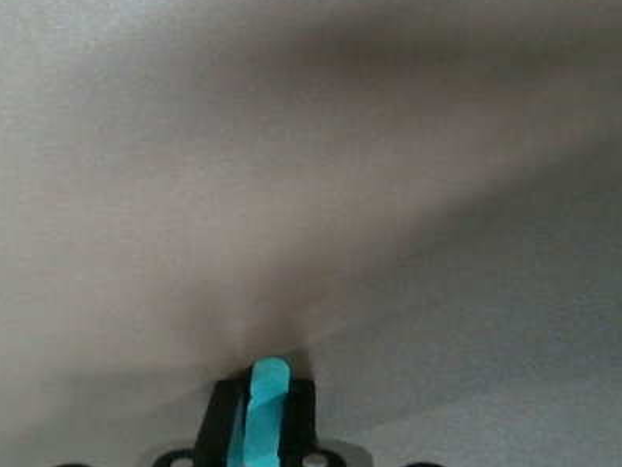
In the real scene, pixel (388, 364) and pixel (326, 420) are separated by 2.3 centimetres, point to point.
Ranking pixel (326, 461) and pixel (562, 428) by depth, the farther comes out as pixel (562, 428).
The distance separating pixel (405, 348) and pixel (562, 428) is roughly 4.8 centimetres.
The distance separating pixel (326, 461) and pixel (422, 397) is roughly 4.7 centimetres.
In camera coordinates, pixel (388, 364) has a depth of 15.7 centimetres.
